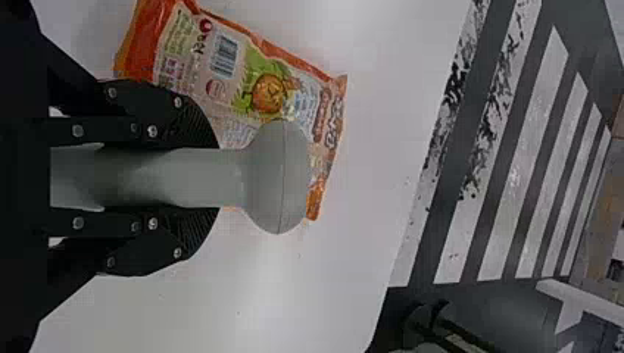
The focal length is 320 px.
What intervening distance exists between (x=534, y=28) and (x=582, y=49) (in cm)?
127.7

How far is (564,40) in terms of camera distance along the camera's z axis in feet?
9.398

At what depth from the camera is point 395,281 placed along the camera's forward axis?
1.930m

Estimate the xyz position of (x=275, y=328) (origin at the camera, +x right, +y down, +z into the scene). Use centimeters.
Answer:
(-5.3, 20.0, 41.5)

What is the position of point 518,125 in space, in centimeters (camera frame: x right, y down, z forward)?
(165.7, -40.6, 260.8)

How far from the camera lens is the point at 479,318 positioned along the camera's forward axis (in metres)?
2.917

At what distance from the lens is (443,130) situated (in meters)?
1.932

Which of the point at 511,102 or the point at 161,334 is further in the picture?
the point at 511,102

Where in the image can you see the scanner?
(275, 177)

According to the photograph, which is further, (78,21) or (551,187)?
(551,187)

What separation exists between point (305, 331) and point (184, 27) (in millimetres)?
403

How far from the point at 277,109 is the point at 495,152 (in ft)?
8.414

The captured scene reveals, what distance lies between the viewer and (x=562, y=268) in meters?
4.566

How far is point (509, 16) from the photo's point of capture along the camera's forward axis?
7.116ft

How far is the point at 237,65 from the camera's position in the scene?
255 millimetres

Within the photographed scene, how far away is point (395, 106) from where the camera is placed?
479 millimetres

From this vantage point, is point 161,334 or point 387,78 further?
point 387,78

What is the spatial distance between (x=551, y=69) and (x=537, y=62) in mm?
322
